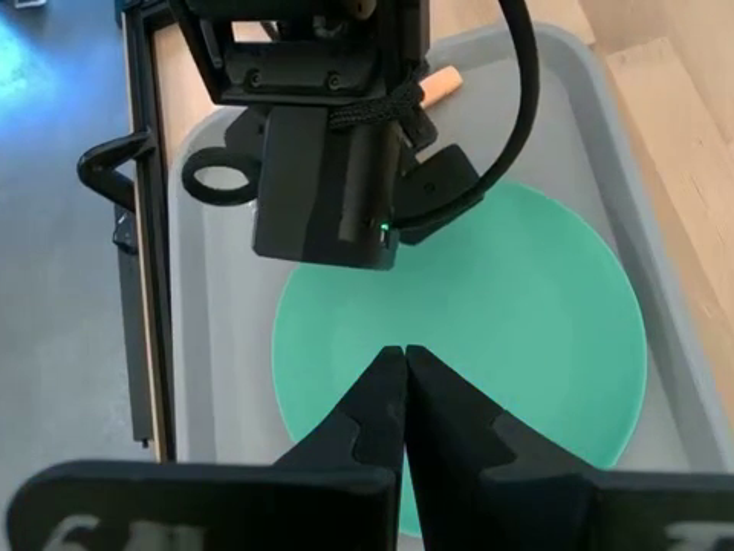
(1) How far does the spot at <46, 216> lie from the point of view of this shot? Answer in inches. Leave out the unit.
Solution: 64.2
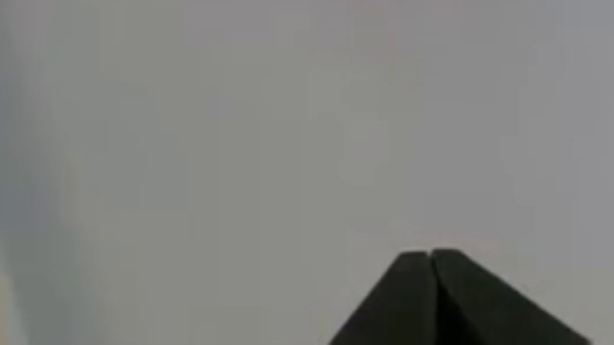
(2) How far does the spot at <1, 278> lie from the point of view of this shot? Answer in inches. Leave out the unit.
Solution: 11.9
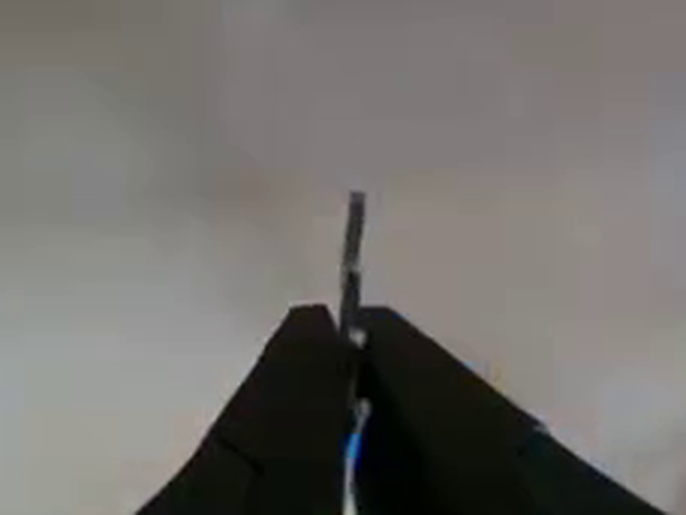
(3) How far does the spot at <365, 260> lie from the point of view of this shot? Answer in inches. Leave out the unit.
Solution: 5.9
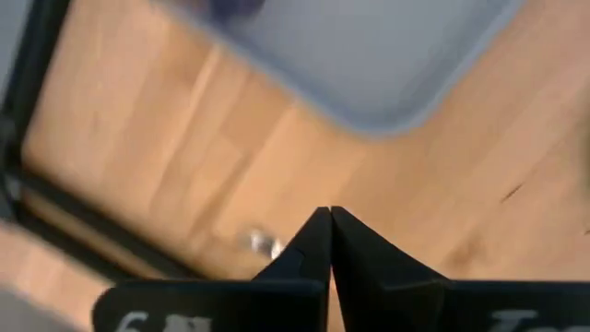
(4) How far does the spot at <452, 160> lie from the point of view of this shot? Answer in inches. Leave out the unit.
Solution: 11.6
